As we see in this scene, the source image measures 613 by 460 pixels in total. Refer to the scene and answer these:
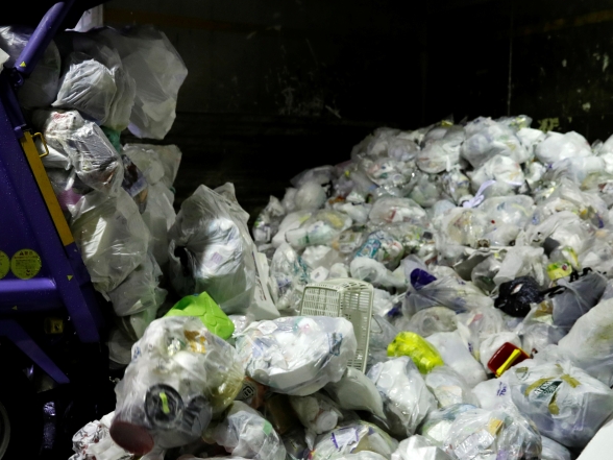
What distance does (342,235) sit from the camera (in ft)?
19.3

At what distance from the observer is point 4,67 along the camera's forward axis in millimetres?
2630

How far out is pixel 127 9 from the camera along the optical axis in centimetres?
680

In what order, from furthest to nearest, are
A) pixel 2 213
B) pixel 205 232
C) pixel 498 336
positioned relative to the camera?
pixel 498 336, pixel 205 232, pixel 2 213

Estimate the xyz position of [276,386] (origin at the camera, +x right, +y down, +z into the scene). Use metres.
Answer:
(-0.12, 0.61, 2.80)

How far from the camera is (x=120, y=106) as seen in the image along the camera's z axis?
294 centimetres

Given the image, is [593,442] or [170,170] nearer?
[593,442]

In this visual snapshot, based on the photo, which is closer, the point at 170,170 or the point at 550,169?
the point at 170,170

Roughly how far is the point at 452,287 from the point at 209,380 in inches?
93.6

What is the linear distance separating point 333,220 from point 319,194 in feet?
2.56

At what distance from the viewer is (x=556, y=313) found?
156 inches

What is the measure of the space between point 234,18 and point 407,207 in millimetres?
2761

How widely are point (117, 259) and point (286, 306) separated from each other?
5.87ft

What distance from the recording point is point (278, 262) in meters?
5.34

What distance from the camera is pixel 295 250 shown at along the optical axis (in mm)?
5996

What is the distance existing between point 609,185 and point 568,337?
206 cm

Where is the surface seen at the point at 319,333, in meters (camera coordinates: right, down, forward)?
(0.05, 0.40, 2.83)

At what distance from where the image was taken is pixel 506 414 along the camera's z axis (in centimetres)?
283

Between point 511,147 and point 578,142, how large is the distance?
1.69 ft

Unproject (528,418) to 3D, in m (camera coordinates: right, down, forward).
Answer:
(0.93, 0.79, 3.08)

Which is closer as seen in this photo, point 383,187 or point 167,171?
point 167,171

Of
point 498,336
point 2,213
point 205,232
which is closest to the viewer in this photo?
point 2,213

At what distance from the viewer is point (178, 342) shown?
257 centimetres
